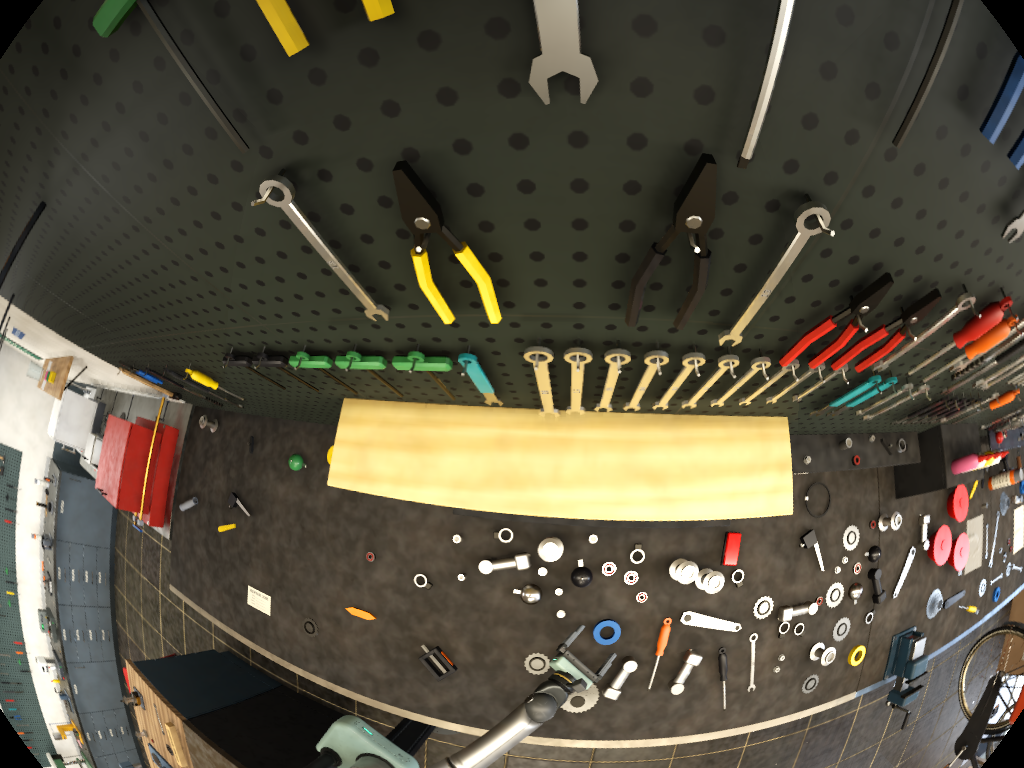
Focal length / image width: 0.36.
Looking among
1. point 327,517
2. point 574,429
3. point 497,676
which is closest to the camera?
point 574,429

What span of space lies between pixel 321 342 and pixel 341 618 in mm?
915

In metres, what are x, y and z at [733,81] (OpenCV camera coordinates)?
(0.115, -0.157, 0.118)

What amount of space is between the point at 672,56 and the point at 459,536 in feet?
3.273

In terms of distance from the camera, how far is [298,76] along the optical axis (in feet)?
0.428

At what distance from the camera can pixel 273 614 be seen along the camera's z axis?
90.2 centimetres

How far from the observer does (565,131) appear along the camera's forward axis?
0.173 meters

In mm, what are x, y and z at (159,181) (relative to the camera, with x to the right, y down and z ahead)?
(-310, -178, 177)

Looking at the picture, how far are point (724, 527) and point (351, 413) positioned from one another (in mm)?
995

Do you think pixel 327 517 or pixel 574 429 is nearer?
pixel 574 429

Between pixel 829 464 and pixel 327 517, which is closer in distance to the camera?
pixel 829 464

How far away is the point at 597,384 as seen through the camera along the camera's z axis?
0.542 meters

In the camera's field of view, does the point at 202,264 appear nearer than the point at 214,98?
No

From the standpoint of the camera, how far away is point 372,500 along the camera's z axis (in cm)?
101.0

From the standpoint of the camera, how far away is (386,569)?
0.928 m

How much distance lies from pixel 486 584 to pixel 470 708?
0.408 m

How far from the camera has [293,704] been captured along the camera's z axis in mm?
1342

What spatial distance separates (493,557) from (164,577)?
3.491m

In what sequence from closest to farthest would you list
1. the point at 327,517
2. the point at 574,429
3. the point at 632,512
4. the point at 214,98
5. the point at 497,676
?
the point at 214,98 → the point at 632,512 → the point at 574,429 → the point at 497,676 → the point at 327,517

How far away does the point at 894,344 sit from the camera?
257 millimetres

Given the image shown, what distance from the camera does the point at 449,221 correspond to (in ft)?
0.836

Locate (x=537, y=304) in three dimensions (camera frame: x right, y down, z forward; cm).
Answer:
(2.5, -7.9, 35.5)

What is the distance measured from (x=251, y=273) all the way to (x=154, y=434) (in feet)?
5.191
